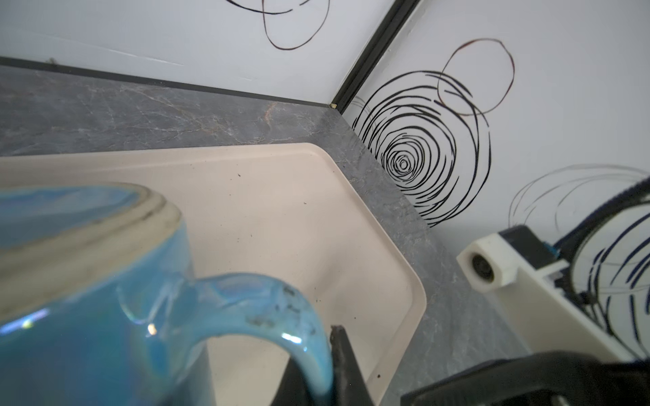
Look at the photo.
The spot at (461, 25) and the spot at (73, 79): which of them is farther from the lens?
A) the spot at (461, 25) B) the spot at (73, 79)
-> A
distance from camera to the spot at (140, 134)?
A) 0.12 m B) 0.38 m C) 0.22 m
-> C
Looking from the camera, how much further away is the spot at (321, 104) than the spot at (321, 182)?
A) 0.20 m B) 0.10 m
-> A
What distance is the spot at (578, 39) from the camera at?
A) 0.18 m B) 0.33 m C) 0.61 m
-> B
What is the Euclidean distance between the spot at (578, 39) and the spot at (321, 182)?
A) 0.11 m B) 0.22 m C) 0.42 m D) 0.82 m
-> C
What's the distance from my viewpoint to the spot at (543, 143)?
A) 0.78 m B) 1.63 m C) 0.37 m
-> C
